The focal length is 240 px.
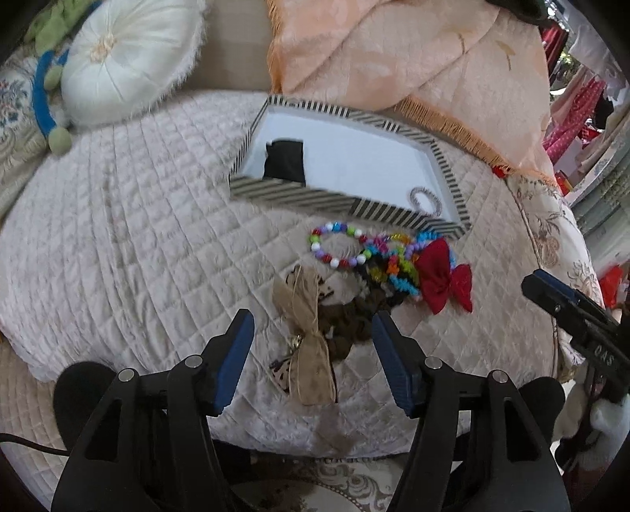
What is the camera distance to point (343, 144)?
36.7 cm

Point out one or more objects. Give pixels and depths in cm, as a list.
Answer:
- burlap bow (311, 355): 17.6 cm

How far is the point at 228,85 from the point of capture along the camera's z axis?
1.476ft

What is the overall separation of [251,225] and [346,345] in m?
0.160

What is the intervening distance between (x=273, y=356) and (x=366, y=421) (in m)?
0.109

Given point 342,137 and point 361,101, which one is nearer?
point 342,137

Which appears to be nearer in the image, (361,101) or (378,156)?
(378,156)

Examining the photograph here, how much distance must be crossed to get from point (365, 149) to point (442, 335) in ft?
1.011

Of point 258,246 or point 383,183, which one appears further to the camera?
point 383,183

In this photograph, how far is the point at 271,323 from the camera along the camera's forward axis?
8.33 inches

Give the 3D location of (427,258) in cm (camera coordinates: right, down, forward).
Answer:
(12.0, 0.0, 23.1)

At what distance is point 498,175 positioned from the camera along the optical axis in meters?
0.519

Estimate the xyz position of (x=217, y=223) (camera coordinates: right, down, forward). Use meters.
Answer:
(-0.105, -0.039, 0.254)

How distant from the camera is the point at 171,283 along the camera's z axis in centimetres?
20.8

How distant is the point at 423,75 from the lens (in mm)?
351

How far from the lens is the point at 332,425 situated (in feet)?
0.595

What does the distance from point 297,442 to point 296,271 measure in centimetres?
15.5

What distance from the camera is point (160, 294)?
201mm
